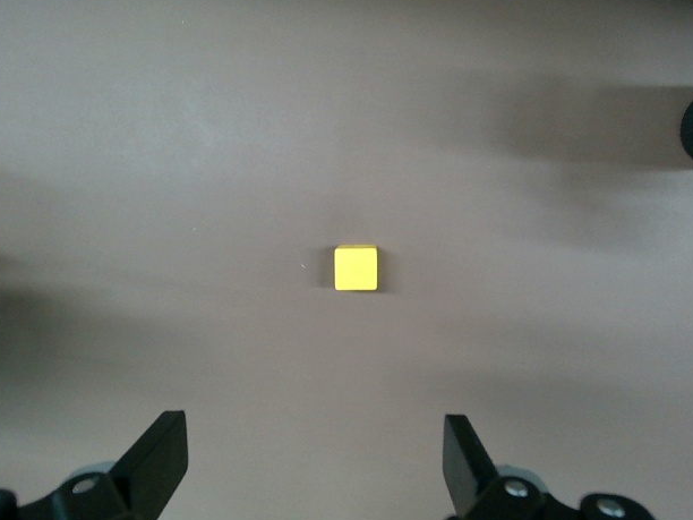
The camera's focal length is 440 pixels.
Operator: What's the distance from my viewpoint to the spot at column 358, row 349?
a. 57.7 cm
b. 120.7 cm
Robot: a
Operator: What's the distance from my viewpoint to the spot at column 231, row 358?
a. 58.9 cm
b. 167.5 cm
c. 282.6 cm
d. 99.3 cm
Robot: a
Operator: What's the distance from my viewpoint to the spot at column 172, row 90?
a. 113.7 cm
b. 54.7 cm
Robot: b
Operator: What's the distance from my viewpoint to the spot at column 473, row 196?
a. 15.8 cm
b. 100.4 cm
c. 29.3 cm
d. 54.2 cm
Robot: d
